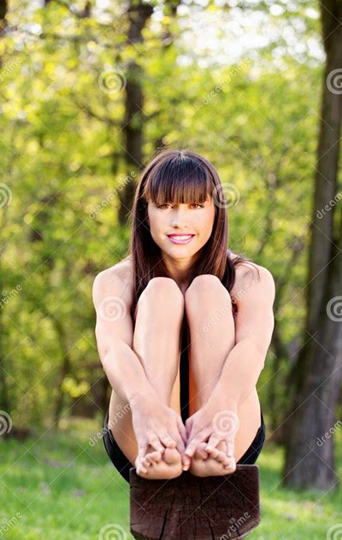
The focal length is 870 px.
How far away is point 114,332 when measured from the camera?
3.12m

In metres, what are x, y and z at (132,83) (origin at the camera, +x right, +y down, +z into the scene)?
(-0.46, -2.27, 10.59)

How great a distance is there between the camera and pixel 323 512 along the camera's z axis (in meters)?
6.83

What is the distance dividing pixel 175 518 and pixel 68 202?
8280mm

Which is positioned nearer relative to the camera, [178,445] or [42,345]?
[178,445]

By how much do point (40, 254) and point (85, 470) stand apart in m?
3.17

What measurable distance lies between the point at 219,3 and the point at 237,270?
521 centimetres

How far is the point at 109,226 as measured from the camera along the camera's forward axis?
34.5 feet

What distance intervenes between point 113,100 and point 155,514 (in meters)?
9.06

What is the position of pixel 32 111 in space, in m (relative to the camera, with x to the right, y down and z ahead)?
(-1.28, -1.47, 8.04)

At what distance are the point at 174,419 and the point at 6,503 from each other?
350 cm

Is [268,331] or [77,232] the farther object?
[77,232]

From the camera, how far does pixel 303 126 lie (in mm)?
10128

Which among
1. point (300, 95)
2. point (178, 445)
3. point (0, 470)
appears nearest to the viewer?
point (178, 445)

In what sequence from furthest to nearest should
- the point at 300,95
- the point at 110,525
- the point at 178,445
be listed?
1. the point at 300,95
2. the point at 110,525
3. the point at 178,445

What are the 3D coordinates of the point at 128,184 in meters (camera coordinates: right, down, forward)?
(-0.52, -1.05, 10.70)

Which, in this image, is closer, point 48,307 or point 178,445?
point 178,445

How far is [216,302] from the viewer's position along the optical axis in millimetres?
3031

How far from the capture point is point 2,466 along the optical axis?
26.6 feet

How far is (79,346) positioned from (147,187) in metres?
8.45

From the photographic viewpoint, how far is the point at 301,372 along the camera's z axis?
26.0ft

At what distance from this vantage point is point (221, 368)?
303 centimetres

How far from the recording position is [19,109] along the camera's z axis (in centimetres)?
874
